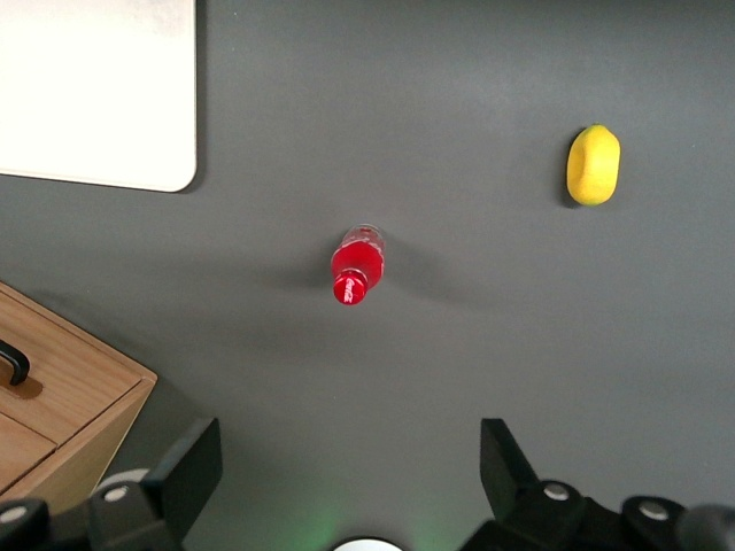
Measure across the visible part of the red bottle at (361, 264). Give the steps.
True span ≈ 5.1 cm
Edges: (332, 264), (384, 264)
Apparent span = 384 − 332 = 52 px
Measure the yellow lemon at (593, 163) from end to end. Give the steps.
True span ≈ 8.4 cm
Edges: (593, 125), (593, 204)
Apparent span = 204 − 125 = 79 px
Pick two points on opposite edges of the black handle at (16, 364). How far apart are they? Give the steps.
True span ≈ 4.2 cm
Edges: (9, 344), (22, 381)
Apparent span = √((22 − 9)² + (381 − 344)²) = 39 px
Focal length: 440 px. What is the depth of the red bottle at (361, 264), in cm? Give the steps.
Depth = focal length × true span ÷ apparent span = 440 × 5.1 ÷ 52 = 43.2 cm
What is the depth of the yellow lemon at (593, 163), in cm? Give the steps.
Depth = focal length × true span ÷ apparent span = 440 × 8.4 ÷ 79 = 46.8 cm
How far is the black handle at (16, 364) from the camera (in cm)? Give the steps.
Depth = focal length × true span ÷ apparent span = 440 × 4.2 ÷ 39 = 47.4 cm
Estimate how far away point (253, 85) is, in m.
0.505
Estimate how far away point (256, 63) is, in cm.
49.8
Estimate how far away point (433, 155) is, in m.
0.515
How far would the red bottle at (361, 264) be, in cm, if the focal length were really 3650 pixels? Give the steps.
Depth = focal length × true span ÷ apparent span = 3650 × 5.1 ÷ 52 = 358.0 cm
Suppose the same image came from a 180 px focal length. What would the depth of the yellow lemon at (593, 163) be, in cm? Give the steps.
Depth = focal length × true span ÷ apparent span = 180 × 8.4 ÷ 79 = 19.1 cm
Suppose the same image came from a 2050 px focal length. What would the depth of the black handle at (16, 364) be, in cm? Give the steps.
Depth = focal length × true span ÷ apparent span = 2050 × 4.2 ÷ 39 = 220.8 cm
